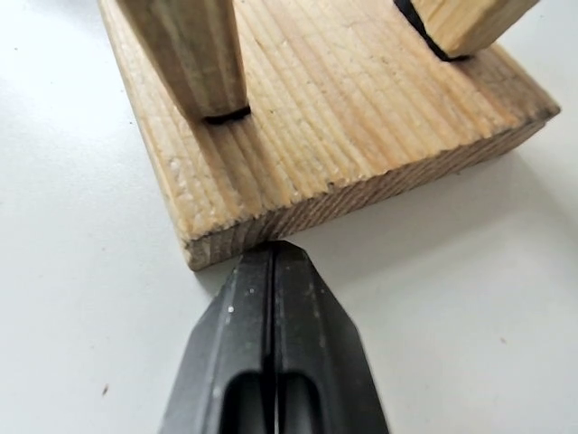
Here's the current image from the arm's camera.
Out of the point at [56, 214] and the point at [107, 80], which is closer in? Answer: the point at [56, 214]
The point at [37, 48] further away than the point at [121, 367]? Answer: yes
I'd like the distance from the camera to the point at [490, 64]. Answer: 10.2 cm
